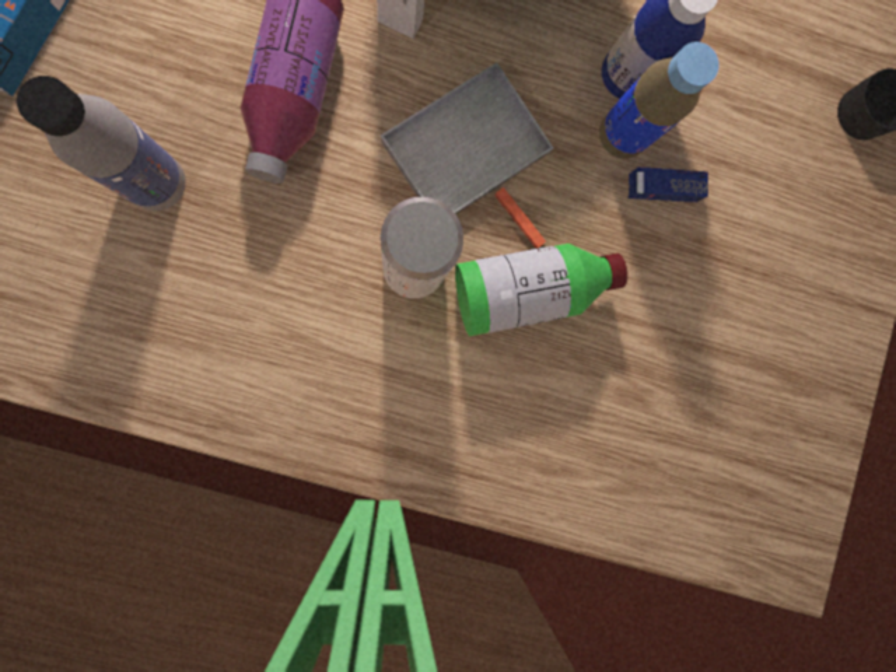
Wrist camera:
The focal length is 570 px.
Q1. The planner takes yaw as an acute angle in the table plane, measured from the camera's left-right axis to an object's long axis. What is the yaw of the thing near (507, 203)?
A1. around 51°

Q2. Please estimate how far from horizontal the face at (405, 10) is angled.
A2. around 90°

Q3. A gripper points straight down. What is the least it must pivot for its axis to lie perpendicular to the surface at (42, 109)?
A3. around 0°

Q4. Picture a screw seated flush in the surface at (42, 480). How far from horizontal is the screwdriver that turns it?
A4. around 0°

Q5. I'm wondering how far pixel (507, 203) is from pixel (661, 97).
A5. around 14.3 cm

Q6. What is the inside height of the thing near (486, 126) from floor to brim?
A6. around 1.2 cm

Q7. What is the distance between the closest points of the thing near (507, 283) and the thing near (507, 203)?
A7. around 1.1 cm

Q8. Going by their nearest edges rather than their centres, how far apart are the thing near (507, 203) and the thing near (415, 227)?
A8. around 6.9 cm

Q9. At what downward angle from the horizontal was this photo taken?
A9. around 84°

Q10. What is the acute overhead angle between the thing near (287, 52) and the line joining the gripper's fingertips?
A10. around 78°

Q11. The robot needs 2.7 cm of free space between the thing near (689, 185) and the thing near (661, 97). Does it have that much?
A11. no

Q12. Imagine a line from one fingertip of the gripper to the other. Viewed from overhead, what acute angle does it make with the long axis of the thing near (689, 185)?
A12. around 1°

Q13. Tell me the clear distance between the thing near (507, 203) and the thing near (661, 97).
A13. around 9.8 cm

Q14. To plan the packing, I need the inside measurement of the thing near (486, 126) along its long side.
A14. around 11.7 cm

